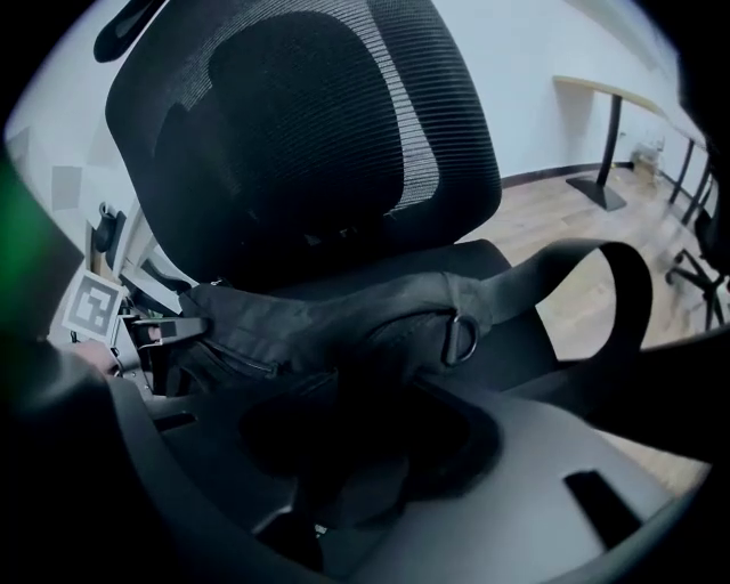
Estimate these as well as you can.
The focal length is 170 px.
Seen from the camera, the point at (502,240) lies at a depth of 64.8 centimetres.
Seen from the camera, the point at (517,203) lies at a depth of 71.0 centimetres.
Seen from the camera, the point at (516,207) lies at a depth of 70.2 centimetres.
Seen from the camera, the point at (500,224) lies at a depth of 69.3 centimetres.
